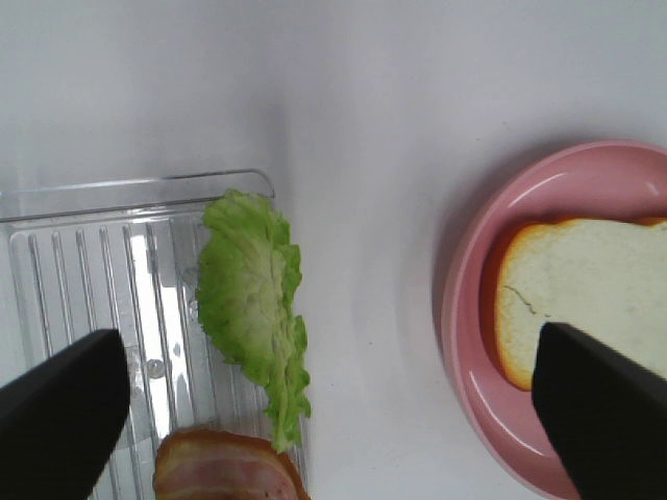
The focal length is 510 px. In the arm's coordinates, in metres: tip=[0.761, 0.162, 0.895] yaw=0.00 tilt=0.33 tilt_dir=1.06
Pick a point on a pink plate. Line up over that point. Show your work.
Pink plate: at (612, 179)
Where the gripper would land: (293, 294)
Error right in the picture ≈ 0.200 m
Error up in the picture ≈ 0.049 m
Picture right, in the arm's axes = (cos(yaw), sin(yaw)) = (cos(0.00), sin(0.00)) = (1.000, 0.000)
Picture up, in the arm's axes = (-sin(yaw), cos(yaw)) = (0.000, 1.000)
Move = error right × picture right + error up × picture up = 0.200 × (1.000, 0.000) + 0.049 × (0.000, 1.000) = (0.200, 0.049) m
Goal = tip + move = (0.761, 0.162) + (0.200, 0.049) = (0.961, 0.211) m
Length of the move = √(0.200² + 0.049²) = 0.206 m
Already lined up (within 0.02 m)? 0.206 ≥ 0.02, so no
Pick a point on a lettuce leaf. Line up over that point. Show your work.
Lettuce leaf: at (248, 260)
Where the gripper would land: (293, 294)
Error right in the picture ≈ -0.016 m
Error up in the picture ≈ 0.006 m
Picture right, in the arm's axes = (cos(yaw), sin(yaw)) = (cos(0.00), sin(0.00)) = (1.000, 0.000)
Picture up, in the arm's axes = (-sin(yaw), cos(yaw)) = (0.000, 1.000)
Move = error right × picture right + error up × picture up = -0.016 × (1.000, 0.000) + 0.006 × (0.000, 1.000) = (-0.016, 0.006) m
Goal = tip + move = (0.761, 0.162) + (-0.016, 0.006) = (0.745, 0.168) m
Length of the move = √((-0.016)² + 0.006²) = 0.017 m
Already lined up (within 0.02 m)? 0.017 < 0.02, so yes
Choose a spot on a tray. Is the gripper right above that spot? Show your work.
Tray: at (102, 254)
Where the gripper would land: (293, 294)
Error right in the picture ≈ -0.089 m
Error up in the picture ≈ 0.005 m
Picture right, in the arm's axes = (cos(yaw), sin(yaw)) = (cos(0.00), sin(0.00)) = (1.000, 0.000)
Picture up, in the arm's axes = (-sin(yaw), cos(yaw)) = (0.000, 1.000)
Move = error right × picture right + error up × picture up = -0.089 × (1.000, 0.000) + 0.005 × (0.000, 1.000) = (-0.089, 0.005) m
Goal = tip + move = (0.761, 0.162) + (-0.089, 0.005) = (0.672, 0.167) m
Length of the move = √((-0.089)² + 0.005²) = 0.089 m
Lined up (within 0.02 m)? 0.089 ≥ 0.02, so no
